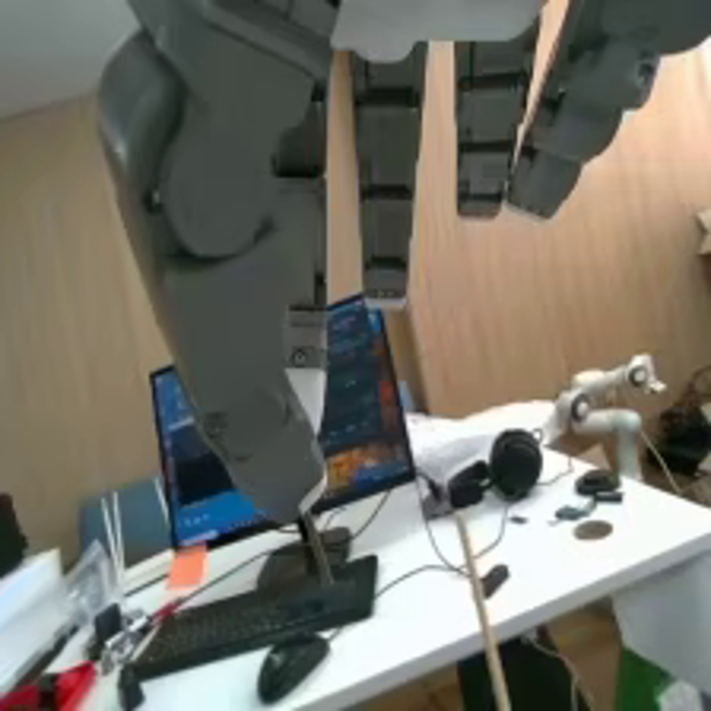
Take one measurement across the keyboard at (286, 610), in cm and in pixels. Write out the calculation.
Real size ~ 42.9 cm
Edges: (142, 654), (373, 585)
Size in pixels = sqrt((373 - 142)**2 + (654 - 585)**2) = 241 px
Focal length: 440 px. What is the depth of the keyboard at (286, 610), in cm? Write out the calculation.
Distance = focal length * real size / size in pixels = 440 * 42.9 / 241 = 78.3 cm
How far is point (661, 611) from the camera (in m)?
0.614
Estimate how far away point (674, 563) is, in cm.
59.5
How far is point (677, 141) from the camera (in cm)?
271.7
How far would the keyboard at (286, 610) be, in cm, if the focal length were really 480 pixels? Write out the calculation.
Distance = focal length * real size / size in pixels = 480 * 42.9 / 241 = 85.4 cm
